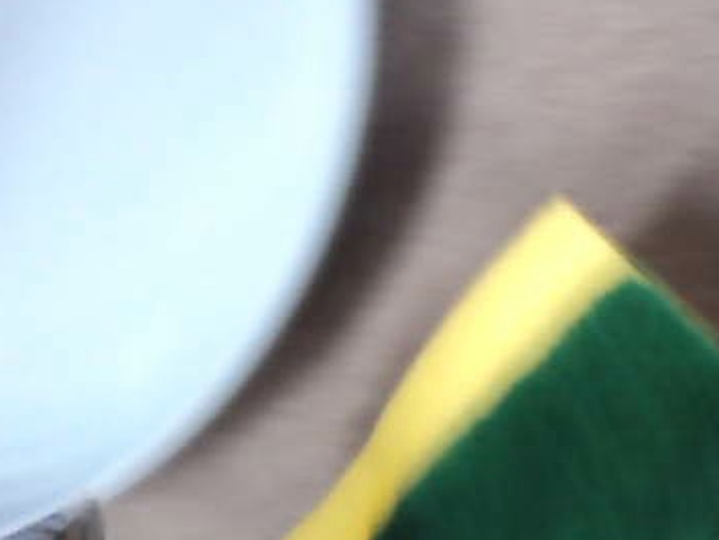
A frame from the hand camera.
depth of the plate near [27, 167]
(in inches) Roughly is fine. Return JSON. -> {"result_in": 8}
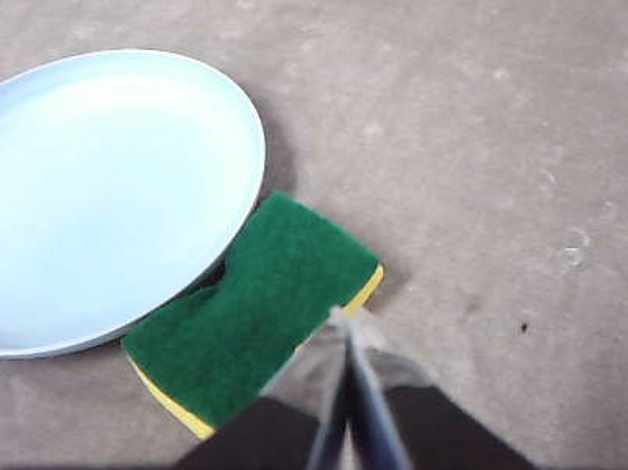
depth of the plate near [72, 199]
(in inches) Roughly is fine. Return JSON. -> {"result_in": 15}
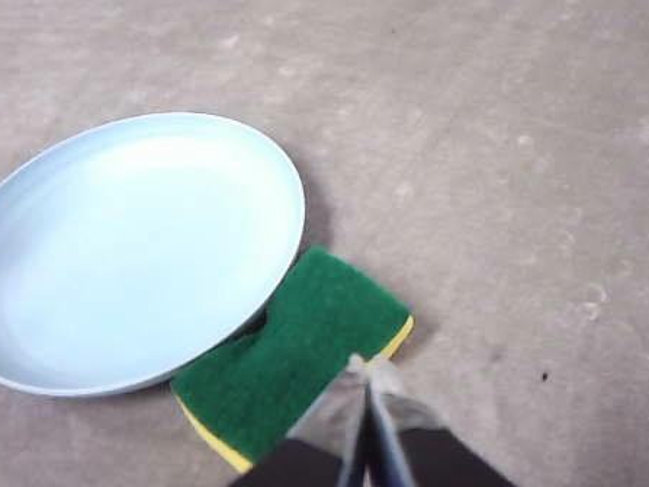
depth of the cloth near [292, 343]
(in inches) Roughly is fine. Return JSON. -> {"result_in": 12}
